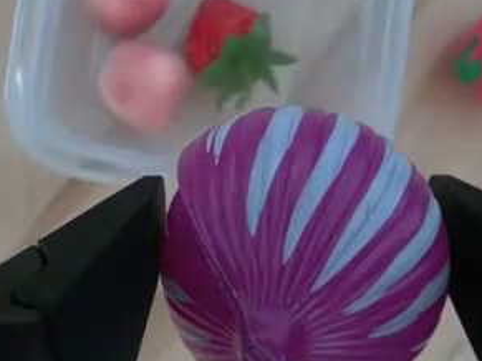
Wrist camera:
In the wrist camera image, does the pink white-striped ball need to be moved right or left to be at the pink round white-striped fruit at pixel (146, 80)?
=> left
Tell me whether the pink white-striped ball has to head closer to the camera or farther from the camera to reach the small strawberry at pixel (232, 55).
=> farther
Is the pink round white-striped fruit at pixel (146, 80) narrow enough for a 58 mm grip? Reply YES or NO.
=> YES
With the pink white-striped ball as the reference, is the pink round white-striped fruit at pixel (146, 80) down or up on screen?
=> up
